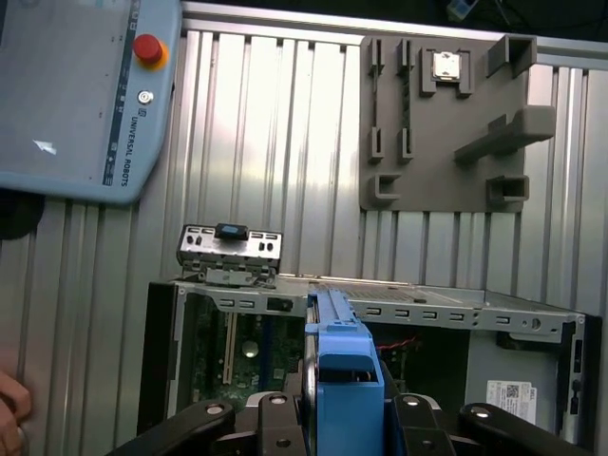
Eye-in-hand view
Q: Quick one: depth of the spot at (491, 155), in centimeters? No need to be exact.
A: 46 cm
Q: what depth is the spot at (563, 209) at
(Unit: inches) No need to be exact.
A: 19 in
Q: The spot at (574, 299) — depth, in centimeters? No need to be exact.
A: 47 cm
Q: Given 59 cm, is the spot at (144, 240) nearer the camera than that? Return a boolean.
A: True
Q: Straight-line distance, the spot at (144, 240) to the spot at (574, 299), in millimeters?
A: 537 mm
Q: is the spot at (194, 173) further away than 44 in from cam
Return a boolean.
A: False
